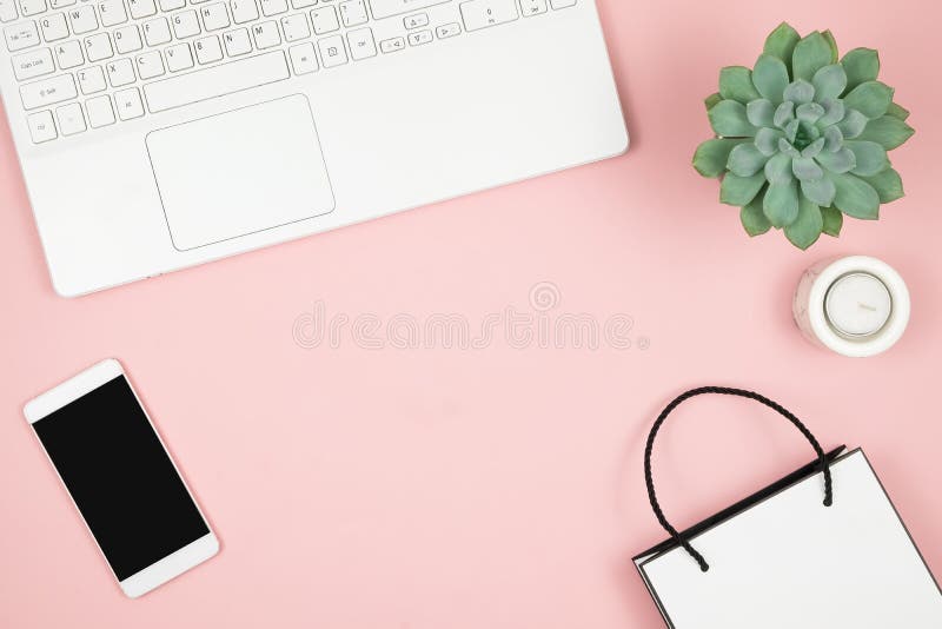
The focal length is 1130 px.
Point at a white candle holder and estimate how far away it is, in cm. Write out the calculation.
Location: (853, 305)
Edge pixels: (795, 299), (909, 311)
Size in pixels = √((909 − 795)² + (311 − 299)²) = 115 px
Real size ≈ 7.1 cm
Distance from the camera = focal length × real size / size in pixels = 1130 × 7.1 / 115 = 69.8 cm
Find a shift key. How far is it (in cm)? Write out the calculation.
Location: (47, 92)
Edge pixels: (21, 98), (74, 84)
Size in pixels = √((74 − 21)² + (98 − 84)²) = 55 px
Real size ≈ 3.4 cm
Distance from the camera = focal length × real size / size in pixels = 1130 × 3.4 / 55 = 69.9 cm
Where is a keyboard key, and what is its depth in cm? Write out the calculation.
Location: (216, 81)
Edge pixels: (147, 99), (286, 63)
Size in pixels = √((286 − 147)² + (99 − 63)²) = 144 px
Real size ≈ 9.0 cm
Distance from the camera = focal length × real size / size in pixels = 1130 × 9.0 / 144 = 70.6 cm
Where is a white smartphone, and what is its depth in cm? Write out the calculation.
Location: (120, 477)
Edge pixels: (68, 381), (174, 576)
Size in pixels = √((174 − 68)² + (576 − 381)²) = 222 px
Real size ≈ 14.5 cm
Distance from the camera = focal length × real size / size in pixels = 1130 × 14.5 / 222 = 73.8 cm
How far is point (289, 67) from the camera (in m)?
0.709
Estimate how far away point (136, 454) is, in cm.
73.8
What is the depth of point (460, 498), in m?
0.743
